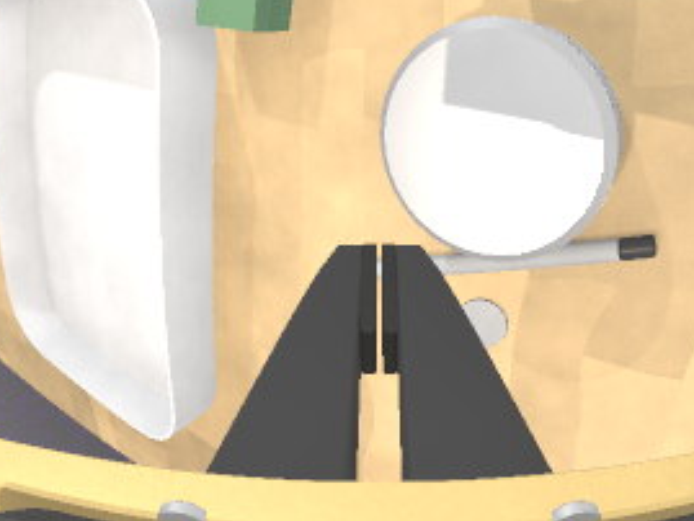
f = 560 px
Euclidean the pen at column 566, row 256–the coin at column 486, row 321 (inches) = 2.0
the tray at column 101, row 186 distance to camera (inches) = 13.8
estimated depth of pixel column 504, row 375 (inches) = 9.6
foreground pick, the coin at column 486, row 321 vs the can at column 501, row 137 = can
